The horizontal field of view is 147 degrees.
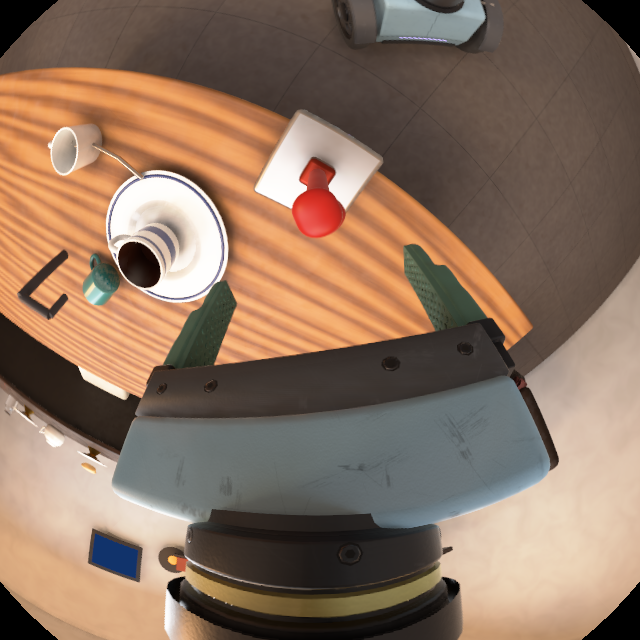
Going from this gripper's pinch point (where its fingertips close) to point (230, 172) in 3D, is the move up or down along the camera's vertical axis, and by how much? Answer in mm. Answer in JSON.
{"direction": "up", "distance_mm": 196}

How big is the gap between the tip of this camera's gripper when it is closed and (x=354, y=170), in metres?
0.209

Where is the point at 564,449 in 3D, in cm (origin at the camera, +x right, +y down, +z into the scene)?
(246.0, 130.3, 138.0)

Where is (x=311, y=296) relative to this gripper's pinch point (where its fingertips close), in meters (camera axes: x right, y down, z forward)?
(-0.013, -0.018, 0.331)

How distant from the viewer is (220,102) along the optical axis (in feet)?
0.781

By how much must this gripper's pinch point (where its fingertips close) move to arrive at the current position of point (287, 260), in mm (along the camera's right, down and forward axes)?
(-54, -77, 276)

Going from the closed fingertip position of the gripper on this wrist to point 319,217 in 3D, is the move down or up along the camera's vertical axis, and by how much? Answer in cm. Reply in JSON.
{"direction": "up", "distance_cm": 3.0}

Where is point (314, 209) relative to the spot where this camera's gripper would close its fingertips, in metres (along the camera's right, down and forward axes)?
(0.000, -0.034, -0.020)

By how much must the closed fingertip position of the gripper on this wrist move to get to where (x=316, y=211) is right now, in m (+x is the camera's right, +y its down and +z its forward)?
(0.001, -0.033, -0.019)

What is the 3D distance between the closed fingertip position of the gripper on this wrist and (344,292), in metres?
0.330

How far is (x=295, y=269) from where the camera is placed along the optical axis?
0.439 m

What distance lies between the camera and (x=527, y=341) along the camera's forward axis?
1.757 metres

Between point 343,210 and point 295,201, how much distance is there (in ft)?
0.101

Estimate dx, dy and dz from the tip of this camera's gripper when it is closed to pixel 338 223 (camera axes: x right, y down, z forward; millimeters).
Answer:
(14, -28, -13)

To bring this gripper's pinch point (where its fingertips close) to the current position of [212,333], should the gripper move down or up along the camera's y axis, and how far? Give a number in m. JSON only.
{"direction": "down", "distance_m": 0.035}

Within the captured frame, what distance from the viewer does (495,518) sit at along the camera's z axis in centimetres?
164.0

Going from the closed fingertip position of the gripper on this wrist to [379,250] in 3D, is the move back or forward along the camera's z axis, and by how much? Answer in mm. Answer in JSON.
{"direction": "forward", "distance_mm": 264}

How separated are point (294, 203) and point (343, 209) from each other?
0.031 m

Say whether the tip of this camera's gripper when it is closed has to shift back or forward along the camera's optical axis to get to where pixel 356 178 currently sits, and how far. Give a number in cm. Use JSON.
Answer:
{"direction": "forward", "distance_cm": 13.2}

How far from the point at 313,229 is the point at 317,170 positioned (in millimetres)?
144
